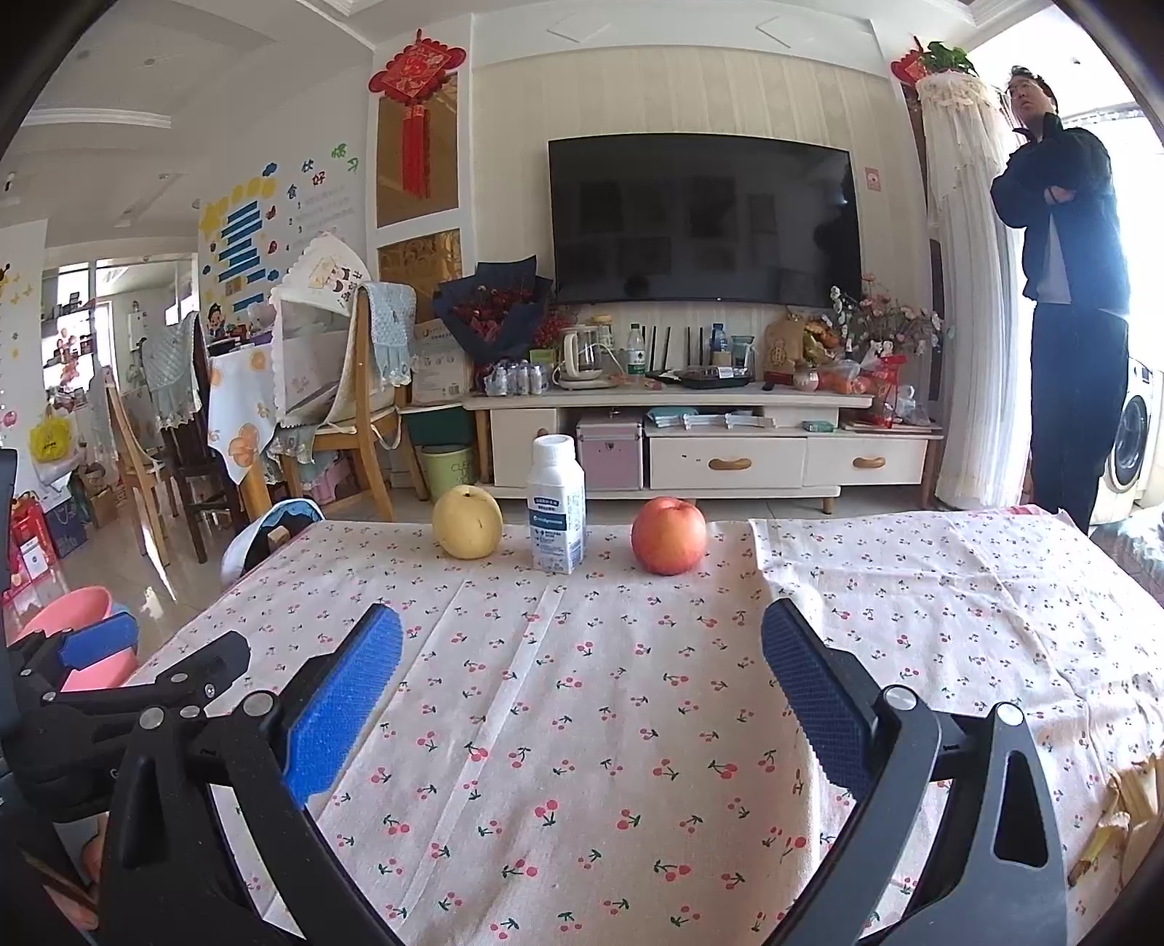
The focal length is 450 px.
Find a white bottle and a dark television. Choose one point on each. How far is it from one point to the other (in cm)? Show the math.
White bottle: pixel (555, 487), depth ≈ 42.1 cm
Dark television: pixel (725, 218), depth ≈ 141.3 cm
Difference in the image plane ≈ 113.6 cm
Depth difference = 141.3 - 42.1 = 99.2 cm
Total distance = sqrt(difference in the image plane^2 + depth difference^2) = sqrt(113.6^2 + 99.2^2) = 150.8 cm
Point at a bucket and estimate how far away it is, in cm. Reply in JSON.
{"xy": [446, 464], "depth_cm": 166.9}
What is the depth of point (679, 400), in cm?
145.6
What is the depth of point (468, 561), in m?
0.485
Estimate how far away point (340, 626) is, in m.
0.368
